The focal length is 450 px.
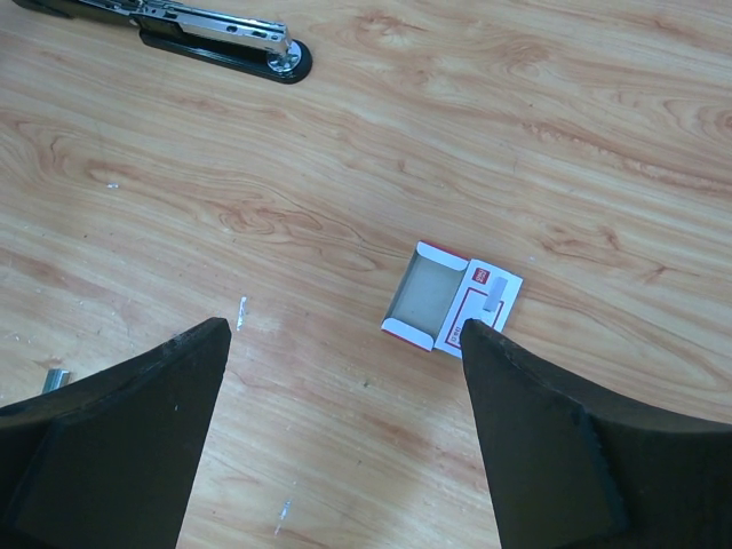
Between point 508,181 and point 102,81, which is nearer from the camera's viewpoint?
point 508,181

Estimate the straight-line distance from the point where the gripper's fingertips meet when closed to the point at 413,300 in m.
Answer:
0.179

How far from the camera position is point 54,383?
1.121 ft

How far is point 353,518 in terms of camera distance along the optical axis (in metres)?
0.305

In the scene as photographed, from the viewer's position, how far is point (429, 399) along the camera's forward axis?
1.028 feet

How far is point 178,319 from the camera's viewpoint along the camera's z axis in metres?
0.341

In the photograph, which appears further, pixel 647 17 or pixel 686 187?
pixel 647 17

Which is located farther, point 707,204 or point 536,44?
point 536,44

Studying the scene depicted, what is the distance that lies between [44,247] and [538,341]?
39.5 cm

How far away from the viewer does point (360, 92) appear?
357 millimetres

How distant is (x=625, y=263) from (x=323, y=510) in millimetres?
275

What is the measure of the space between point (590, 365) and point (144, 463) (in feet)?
0.970

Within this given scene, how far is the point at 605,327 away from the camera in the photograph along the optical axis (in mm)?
309

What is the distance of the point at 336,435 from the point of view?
31.6cm

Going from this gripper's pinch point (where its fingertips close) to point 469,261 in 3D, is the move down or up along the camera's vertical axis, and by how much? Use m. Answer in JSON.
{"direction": "up", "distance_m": 0.027}

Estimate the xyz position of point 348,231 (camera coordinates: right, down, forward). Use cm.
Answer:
(-1.1, -3.0, 33.9)

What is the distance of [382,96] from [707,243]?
261 millimetres

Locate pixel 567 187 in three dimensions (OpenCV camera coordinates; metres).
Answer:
(0.152, -0.063, 0.328)

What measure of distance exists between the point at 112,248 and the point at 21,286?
83 mm

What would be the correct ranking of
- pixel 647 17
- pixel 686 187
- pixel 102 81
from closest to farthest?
pixel 686 187, pixel 647 17, pixel 102 81

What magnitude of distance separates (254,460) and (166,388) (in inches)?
9.56

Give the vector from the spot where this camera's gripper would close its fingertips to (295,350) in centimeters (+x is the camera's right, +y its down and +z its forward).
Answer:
(-4.3, 3.9, 17.9)

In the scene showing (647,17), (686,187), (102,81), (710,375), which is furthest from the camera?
(102,81)

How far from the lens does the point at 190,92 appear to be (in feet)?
1.222

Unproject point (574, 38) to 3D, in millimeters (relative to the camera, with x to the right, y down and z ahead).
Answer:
(166, -183, 345)

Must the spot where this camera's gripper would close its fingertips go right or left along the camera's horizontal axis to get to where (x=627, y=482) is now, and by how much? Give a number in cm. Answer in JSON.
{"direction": "right", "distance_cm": 4.2}

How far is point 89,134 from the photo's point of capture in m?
0.376
